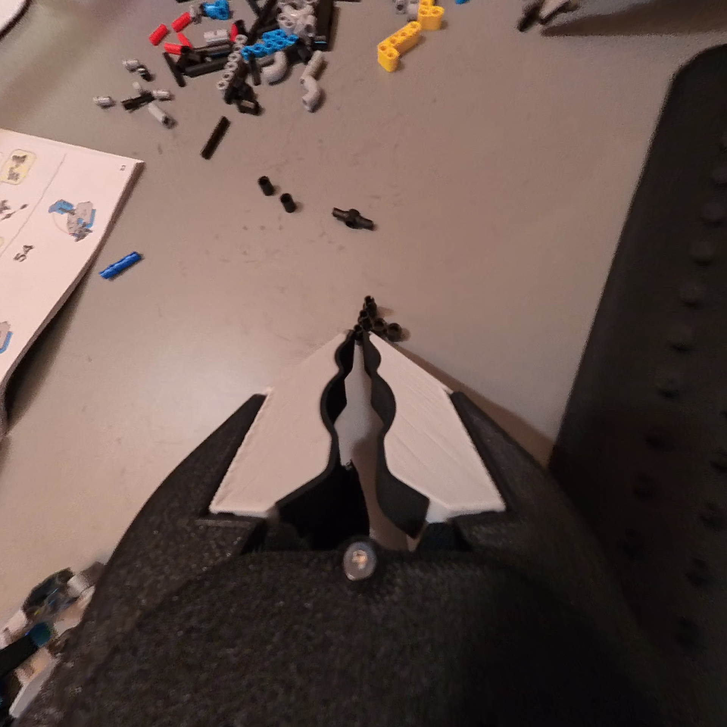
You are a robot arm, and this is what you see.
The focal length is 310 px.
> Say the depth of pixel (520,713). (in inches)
1.5 in
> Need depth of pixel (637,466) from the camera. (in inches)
4.9 in
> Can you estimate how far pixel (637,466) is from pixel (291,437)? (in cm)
13.9 cm
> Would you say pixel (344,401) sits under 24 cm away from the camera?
yes
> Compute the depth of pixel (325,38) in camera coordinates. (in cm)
20.0 cm
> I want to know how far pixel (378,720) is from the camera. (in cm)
3.7 cm
